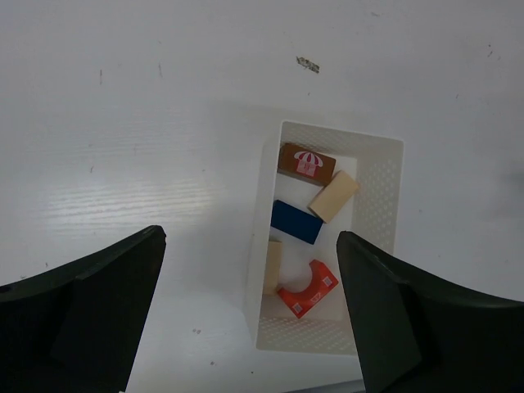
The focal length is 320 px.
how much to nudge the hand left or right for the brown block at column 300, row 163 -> Right 4.7 centimeters.
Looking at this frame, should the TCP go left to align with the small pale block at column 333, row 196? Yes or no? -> No.
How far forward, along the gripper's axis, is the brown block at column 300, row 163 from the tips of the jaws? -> 17.4 centimeters.
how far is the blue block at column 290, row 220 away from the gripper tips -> 21.9 centimeters.
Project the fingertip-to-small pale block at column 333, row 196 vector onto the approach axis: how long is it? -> 15.6 centimeters.
